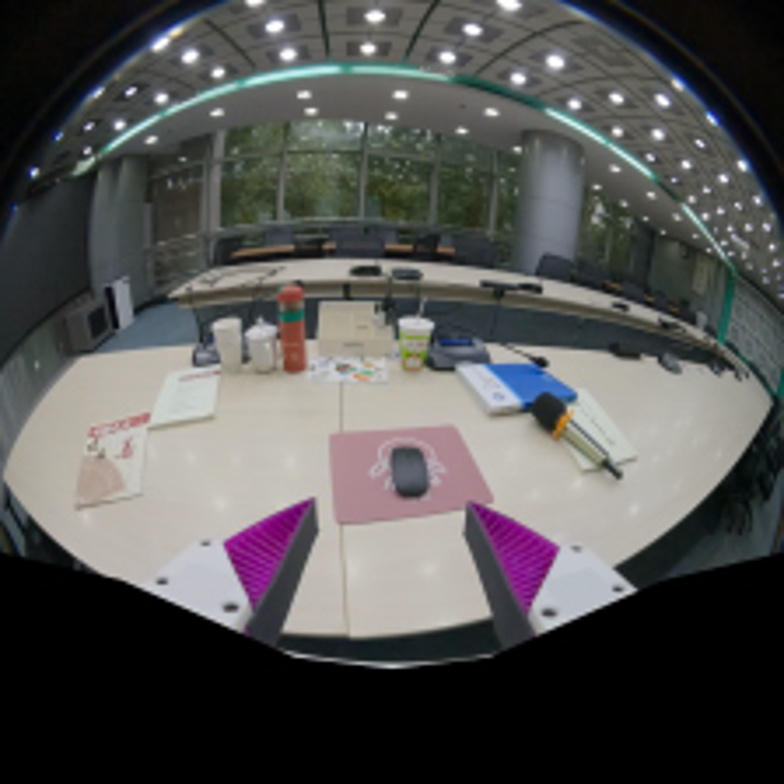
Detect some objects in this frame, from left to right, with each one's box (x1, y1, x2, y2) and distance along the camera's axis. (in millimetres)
white paper booklet: [150, 368, 220, 427]; 643 mm
white cup: [214, 318, 242, 374]; 680 mm
white cup: [245, 322, 276, 371]; 712 mm
red thermos bottle: [276, 284, 308, 371]; 683 mm
white paper booklet: [308, 357, 388, 385]; 809 mm
beige box: [318, 301, 396, 357]; 890 mm
pink mouse pad: [329, 427, 494, 525]; 472 mm
black computer mouse: [392, 448, 430, 497]; 481 mm
green and white cup: [399, 318, 434, 371]; 750 mm
blue and white book: [455, 364, 578, 416]; 725 mm
black microphone: [532, 392, 623, 480]; 597 mm
white paper booklet: [567, 388, 637, 469]; 686 mm

